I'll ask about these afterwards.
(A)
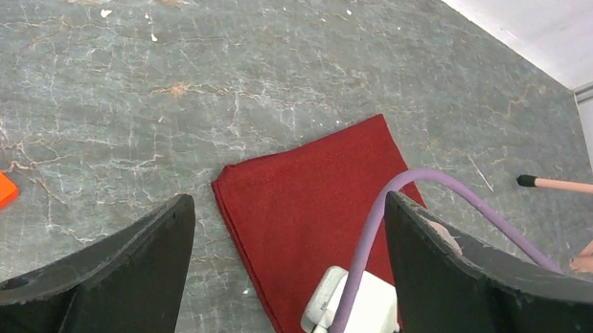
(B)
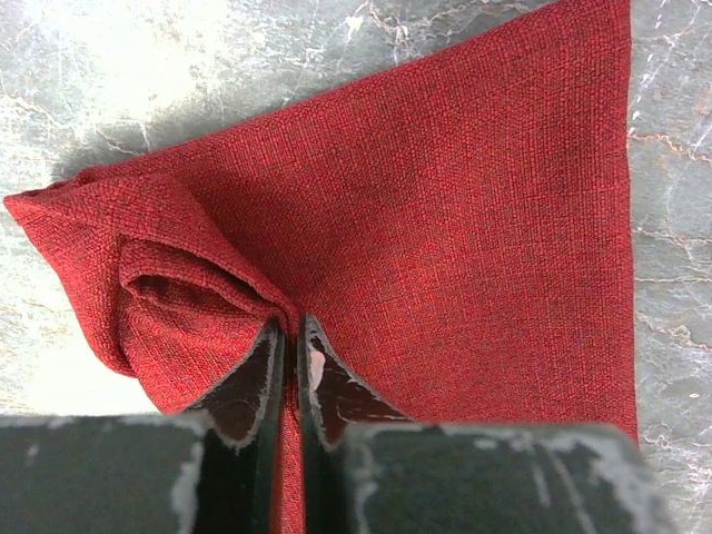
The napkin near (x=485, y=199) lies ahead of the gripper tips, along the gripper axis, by 26 millimetres.
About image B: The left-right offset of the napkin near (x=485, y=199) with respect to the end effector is 58 millimetres to the right.
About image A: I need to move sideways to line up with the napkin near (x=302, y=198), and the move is 13 millimetres to the right.
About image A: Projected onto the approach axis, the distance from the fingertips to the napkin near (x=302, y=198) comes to 157 millimetres.
